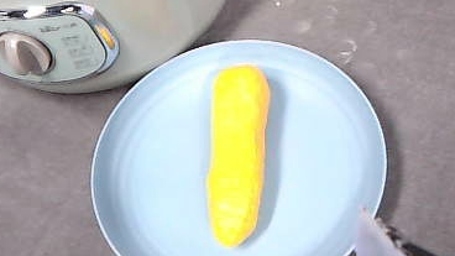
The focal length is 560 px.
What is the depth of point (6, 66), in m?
0.418
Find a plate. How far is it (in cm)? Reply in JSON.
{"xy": [325, 141], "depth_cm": 38.9}
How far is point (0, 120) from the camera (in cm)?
48.3
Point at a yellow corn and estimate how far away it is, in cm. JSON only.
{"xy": [240, 98], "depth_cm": 38.5}
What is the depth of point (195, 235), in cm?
37.8
